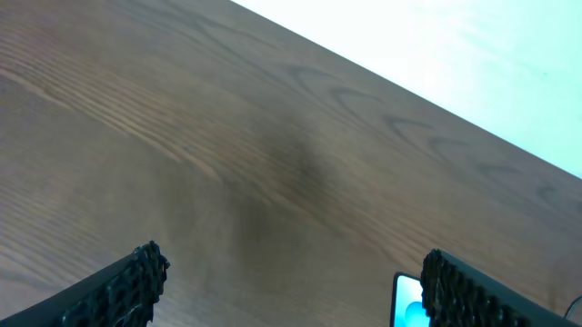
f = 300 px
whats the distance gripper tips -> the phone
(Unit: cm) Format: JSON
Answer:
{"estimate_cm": 37.1}
